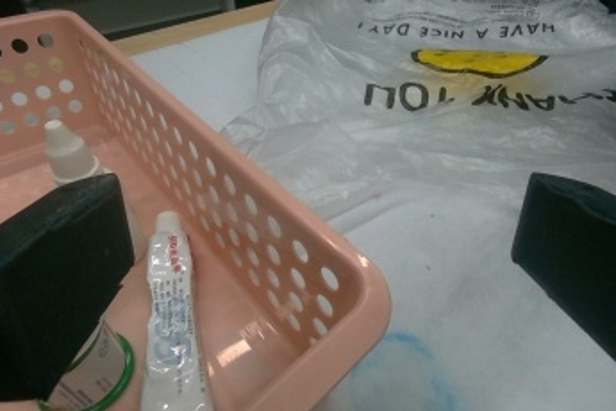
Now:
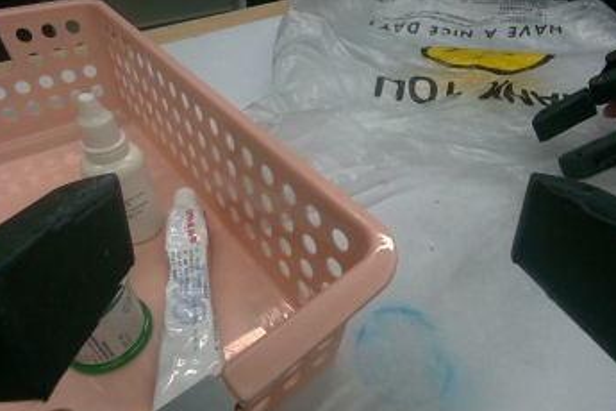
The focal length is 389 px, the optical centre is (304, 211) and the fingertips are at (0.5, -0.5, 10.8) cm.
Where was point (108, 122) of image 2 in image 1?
[80, 147]
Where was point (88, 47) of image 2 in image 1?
[63, 61]
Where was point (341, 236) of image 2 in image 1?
[331, 275]
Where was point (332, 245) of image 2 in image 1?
[322, 283]
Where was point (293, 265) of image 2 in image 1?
[282, 297]
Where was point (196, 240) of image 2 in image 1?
[179, 269]
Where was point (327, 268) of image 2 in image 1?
[317, 305]
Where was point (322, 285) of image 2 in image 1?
[313, 320]
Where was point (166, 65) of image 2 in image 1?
[142, 83]
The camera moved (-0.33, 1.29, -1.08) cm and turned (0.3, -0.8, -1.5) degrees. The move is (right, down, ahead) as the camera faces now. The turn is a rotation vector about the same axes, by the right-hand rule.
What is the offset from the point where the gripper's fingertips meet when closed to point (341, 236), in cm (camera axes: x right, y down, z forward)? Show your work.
Same point in image 1: (331, 275)
Lens distortion: small
With the camera's turn undone = (331, 275) rotated by (-0.3, 0.8, 1.5) degrees = (335, 278)
Disparity in y = 278 - 236 = 42 px
Pixels from centre = 278 - 211 = 67 px
Depth = (focal length * move down - pixels from centre * move ahead) / disparity = (389 * 1.29 - 67 * (-1.08)) / 42 = (501.81 - (-72.36)) / 42 = 574.17 / 42 = 13.7 cm
Right of the camera = (x - centre x) * depth / focal length = (341 - 304) * 13.7 / 389 = 1.3 cm
Down from the camera = (y - centre y) * depth / focal length = (236 - 211) * 13.7 / 389 = 0.9 cm
Offset = (right, down, depth) - fingertips = (1.3, 0.9, 13.7) - (0.5, -0.5, 10.8) = (0.8, 1.4, 2.9) cm
If I closed now, would that point be between the fingertips? no
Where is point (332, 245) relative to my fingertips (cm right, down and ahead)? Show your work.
Same point in image 1: (322, 283)
Lens distortion: small
With the camera's turn undone = (322, 283) rotated by (-0.3, 0.8, 1.5) degrees = (326, 286)
Disparity in y = 286 - 245 = 41 px
Pixels from centre = 286 - 211 = 75 px
Depth = (focal length * move down - pixels from centre * move ahead) / disparity = (389 * 1.29 - 75 * (-1.08)) / 41 = (501.81 - (-81)) / 41 = 582.81 / 41 = 14.2 cm
Right of the camera = (x - centre x) * depth / focal length = (332 - 304) * 14.2 / 389 = 1.0 cm
Down from the camera = (y - centre y) * depth / focal length = (245 - 211) * 14.2 / 389 = 1.2 cm
Offset = (right, down, depth) - fingertips = (1.0, 1.2, 14.2) - (0.5, -0.5, 10.8) = (0.5, 1.7, 3.4) cm
If I closed now, would that point be between the fingertips? no
